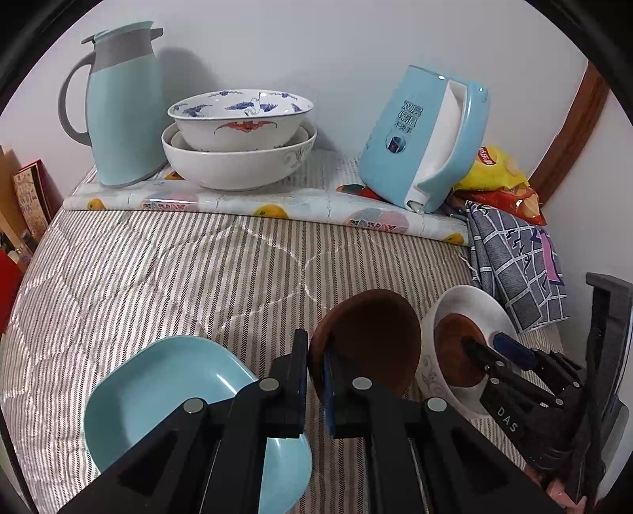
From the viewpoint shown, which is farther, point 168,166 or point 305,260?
point 168,166

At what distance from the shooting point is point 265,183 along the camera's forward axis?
0.249m

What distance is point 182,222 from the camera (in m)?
0.244

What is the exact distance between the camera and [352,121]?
1.141 ft

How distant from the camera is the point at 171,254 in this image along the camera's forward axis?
219mm

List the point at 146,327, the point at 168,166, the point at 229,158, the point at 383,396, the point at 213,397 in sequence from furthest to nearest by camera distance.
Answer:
the point at 168,166 > the point at 229,158 > the point at 146,327 > the point at 213,397 > the point at 383,396

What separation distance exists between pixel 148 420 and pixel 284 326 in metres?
0.141

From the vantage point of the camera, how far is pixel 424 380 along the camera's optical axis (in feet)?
0.520

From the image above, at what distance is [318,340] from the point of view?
10.3 centimetres

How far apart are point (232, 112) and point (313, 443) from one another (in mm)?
417

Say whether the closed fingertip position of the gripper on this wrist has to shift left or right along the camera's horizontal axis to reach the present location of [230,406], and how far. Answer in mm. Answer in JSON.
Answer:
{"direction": "left", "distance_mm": 27}

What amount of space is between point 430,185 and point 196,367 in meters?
0.294

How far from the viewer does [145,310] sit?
0.603 feet

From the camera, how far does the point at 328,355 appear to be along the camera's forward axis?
97 mm

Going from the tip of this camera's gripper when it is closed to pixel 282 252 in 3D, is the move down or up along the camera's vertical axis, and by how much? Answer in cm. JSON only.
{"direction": "up", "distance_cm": 5.8}

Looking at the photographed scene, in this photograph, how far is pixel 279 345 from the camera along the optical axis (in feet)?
0.639

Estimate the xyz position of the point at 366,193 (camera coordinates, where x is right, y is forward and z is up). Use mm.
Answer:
(78, 329, 116)

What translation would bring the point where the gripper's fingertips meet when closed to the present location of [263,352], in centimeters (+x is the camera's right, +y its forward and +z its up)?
(-4.0, 5.8, -2.8)

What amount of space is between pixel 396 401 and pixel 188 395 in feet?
0.490

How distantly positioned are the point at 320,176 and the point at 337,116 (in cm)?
12.3

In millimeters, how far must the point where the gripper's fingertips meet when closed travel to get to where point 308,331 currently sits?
77

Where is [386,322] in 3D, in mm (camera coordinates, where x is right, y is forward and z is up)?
(41, 128, -26)

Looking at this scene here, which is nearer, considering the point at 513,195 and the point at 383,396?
the point at 383,396

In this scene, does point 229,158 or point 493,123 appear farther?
point 493,123

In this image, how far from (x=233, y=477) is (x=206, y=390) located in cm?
13.1

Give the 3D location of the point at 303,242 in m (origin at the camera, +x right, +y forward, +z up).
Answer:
(-0.010, 0.259, 0.035)

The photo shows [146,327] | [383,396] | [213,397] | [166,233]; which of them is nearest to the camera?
[383,396]
